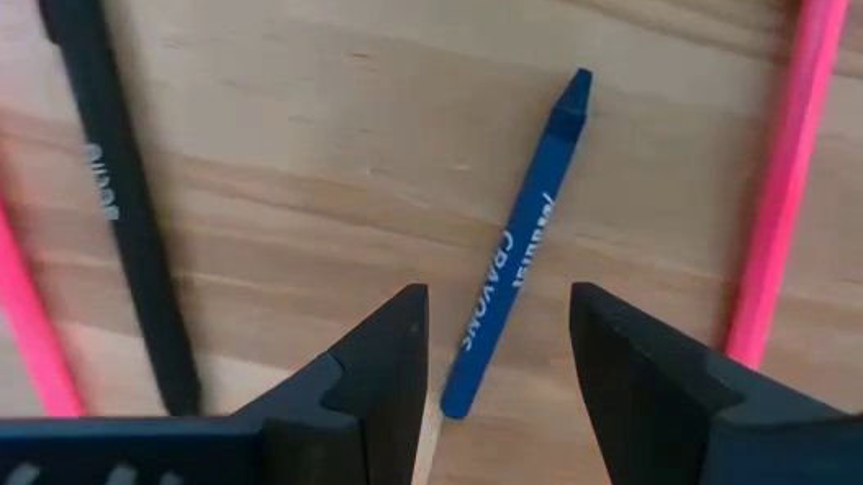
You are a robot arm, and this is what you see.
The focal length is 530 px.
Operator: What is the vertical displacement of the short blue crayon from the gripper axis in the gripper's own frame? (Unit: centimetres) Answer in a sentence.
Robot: Nudge it 0.4 cm up.
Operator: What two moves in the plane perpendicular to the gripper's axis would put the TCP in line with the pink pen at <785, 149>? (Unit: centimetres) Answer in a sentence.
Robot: Move 6.0 cm right and 2.9 cm up.
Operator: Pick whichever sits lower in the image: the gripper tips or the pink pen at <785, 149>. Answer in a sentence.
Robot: In the image, the gripper tips appear lower than the pink pen at <785, 149>.
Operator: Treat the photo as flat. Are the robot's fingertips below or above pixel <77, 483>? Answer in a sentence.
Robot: The robot's fingertips appear above pixel <77, 483> in the photo.
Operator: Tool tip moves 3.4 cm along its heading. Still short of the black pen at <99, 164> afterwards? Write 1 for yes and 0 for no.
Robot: 0
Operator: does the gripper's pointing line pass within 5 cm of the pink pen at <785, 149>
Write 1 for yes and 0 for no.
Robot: 0
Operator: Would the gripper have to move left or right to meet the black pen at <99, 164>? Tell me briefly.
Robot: Should be left.
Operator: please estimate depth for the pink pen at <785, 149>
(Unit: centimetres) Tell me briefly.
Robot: About 11.3 cm from the camera.
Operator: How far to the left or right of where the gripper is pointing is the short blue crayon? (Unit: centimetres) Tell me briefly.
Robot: Close to 0.4 cm right.
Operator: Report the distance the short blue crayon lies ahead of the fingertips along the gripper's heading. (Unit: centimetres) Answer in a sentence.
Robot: I'd say 1.6 cm.
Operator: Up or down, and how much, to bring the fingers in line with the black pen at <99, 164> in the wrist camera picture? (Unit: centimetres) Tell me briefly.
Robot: Should be 2.4 cm up.
